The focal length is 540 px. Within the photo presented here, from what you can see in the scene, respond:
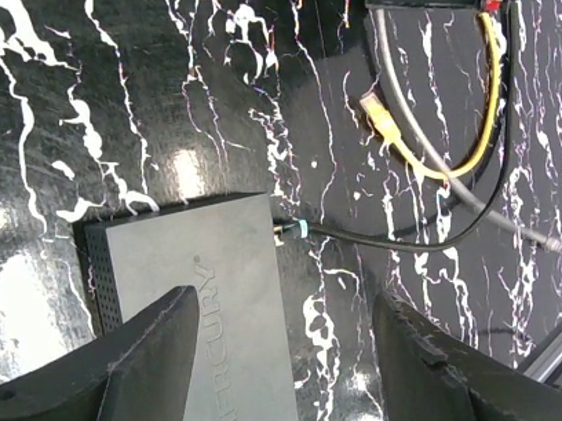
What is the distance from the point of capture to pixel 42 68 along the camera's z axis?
0.816 feet

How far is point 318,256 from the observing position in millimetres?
370

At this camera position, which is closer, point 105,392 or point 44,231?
point 105,392

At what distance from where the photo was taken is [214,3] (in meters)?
0.309

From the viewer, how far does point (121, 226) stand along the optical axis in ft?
0.815

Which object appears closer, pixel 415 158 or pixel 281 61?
pixel 281 61

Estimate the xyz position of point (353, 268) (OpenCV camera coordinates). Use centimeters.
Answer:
(5.3, 4.3, 39.4)

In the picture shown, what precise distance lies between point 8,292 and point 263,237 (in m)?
0.131

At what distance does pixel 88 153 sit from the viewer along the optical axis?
26.4 cm

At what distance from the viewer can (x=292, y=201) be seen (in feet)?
1.156

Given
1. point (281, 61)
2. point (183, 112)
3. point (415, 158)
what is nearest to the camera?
point (183, 112)

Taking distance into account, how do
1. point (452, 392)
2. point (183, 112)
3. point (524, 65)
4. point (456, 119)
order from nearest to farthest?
point (452, 392) < point (183, 112) < point (456, 119) < point (524, 65)

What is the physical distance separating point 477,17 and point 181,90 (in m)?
0.333

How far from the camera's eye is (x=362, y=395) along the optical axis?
40.6 centimetres

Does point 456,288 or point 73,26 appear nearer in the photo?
point 73,26

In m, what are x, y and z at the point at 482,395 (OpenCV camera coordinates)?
(0.029, 0.027, 0.075)

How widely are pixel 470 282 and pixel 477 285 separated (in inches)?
0.53

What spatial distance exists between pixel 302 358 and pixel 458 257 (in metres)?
0.205

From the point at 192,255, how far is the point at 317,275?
0.397 feet

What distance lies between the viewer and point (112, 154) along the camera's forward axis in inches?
10.69

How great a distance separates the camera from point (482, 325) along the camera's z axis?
0.527m

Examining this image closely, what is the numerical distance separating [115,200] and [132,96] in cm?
5.4

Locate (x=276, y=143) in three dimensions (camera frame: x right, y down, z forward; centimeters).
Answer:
(-0.3, -4.2, 34.2)
